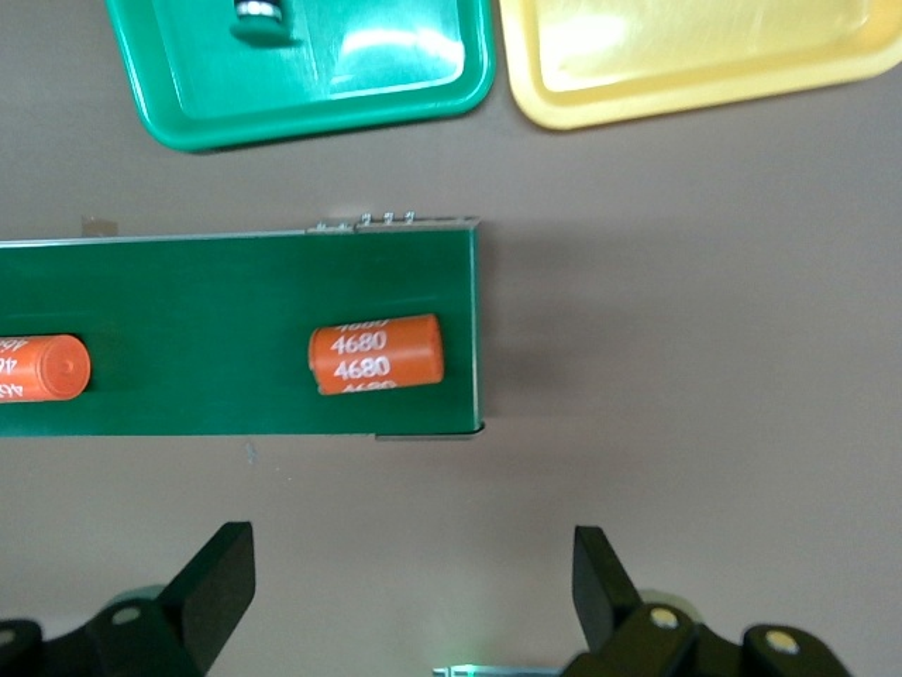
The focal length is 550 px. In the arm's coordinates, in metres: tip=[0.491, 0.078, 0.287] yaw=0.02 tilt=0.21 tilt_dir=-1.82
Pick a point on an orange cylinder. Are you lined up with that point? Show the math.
Orange cylinder: at (384, 353)
Spot straight below the gripper: (453, 325)
Offset right in the image ≈ -0.044 m
Offset up in the image ≈ -0.010 m
Image right, in the arm's axes = (cos(yaw), sin(yaw)) = (cos(0.02), sin(0.02)) = (1.000, 0.020)
Image up, in the arm's axes = (-sin(yaw), cos(yaw)) = (-0.020, 1.000)
Move = offset right * image right + offset up * image up = -0.044 * (1.000, 0.020) + (-0.010) * (-0.020, 1.000) = (-0.044, -0.011) m
New position = tip + move = (0.491, 0.078) + (-0.044, -0.011) = (0.447, 0.067) m
Distance to move = sqrt((-0.044)^2 + (-0.011)^2) = 0.045 m
Lined up (within 0.02 m)? 0.045 >= 0.02, so no
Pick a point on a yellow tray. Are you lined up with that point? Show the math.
Yellow tray: at (589, 62)
Spot straight below the gripper: (453, 325)
Offset right in the image ≈ 0.096 m
Offset up in the image ≈ 0.174 m
Image right, in the arm's axes = (cos(yaw), sin(yaw)) = (cos(0.02), sin(0.02)) = (1.000, 0.020)
Image up, in the arm's axes = (-sin(yaw), cos(yaw)) = (-0.020, 1.000)
Move = offset right * image right + offset up * image up = 0.096 * (1.000, 0.020) + 0.174 * (-0.020, 1.000) = (0.093, 0.176) m
New position = tip + move = (0.491, 0.078) + (0.093, 0.176) = (0.584, 0.254) m
Distance to move = sqrt(0.093^2 + 0.176^2) = 0.199 m
Lined up (within 0.02 m)? 0.199 >= 0.02, so no
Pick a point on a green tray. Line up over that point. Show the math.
Green tray: at (195, 327)
Spot straight below the gripper: (453, 325)
Offset right in the image ≈ -0.182 m
Offset up in the image ≈ 0.000 m
Image right, in the arm's axes = (cos(yaw), sin(yaw)) = (cos(0.02), sin(0.02)) = (1.000, 0.020)
Image up, in the arm's axes = (-sin(yaw), cos(yaw)) = (-0.020, 1.000)
Move = offset right * image right + offset up * image up = -0.182 * (1.000, 0.020) + 0.000 * (-0.020, 1.000) = (-0.182, -0.004) m
New position = tip + move = (0.491, 0.078) + (-0.182, -0.004) = (0.309, 0.074) m
Distance to move = sqrt((-0.182)^2 + (-0.004)^2) = 0.182 m
Lined up already (within 0.02 m)? 0.182 >= 0.02, so no
